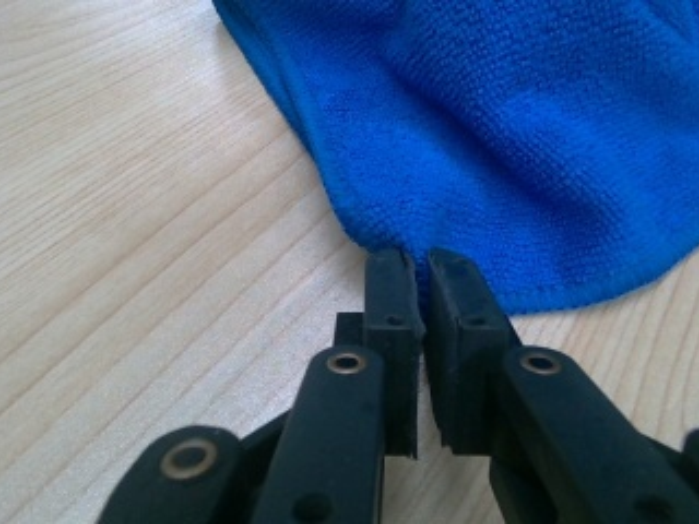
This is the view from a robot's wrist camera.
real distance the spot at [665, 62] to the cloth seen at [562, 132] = 40 mm
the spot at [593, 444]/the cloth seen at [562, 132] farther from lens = the cloth seen at [562, 132]
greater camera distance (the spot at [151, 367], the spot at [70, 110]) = the spot at [70, 110]
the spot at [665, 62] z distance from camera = 115 mm
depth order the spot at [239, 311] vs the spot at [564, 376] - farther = the spot at [239, 311]
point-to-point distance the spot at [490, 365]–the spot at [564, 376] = 12 mm
